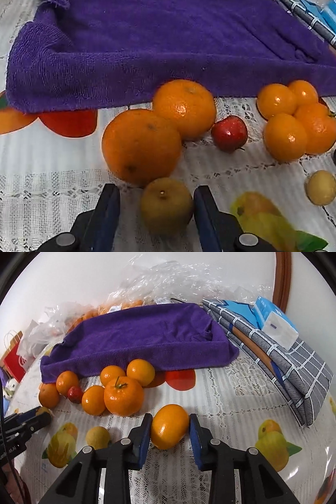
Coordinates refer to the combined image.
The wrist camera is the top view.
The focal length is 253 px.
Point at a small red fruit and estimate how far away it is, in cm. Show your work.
Location: (229, 132)
Opposite edges: (222, 119), (237, 149)
Size in pixels = sqrt((237 - 222)^2 + (149 - 119)^2) = 34 px
True size: about 2.2 cm
Depth = focal length * true size / size in pixels = 253 * 2.2 / 34 = 16.4 cm
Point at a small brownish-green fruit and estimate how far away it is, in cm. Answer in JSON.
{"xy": [166, 210], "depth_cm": 10.6}
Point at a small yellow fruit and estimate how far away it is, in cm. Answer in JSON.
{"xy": [321, 186], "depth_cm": 14.2}
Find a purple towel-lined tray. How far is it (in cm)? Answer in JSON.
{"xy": [160, 40], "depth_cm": 22.9}
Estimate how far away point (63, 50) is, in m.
0.141
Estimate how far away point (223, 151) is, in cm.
16.1
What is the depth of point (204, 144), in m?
0.165
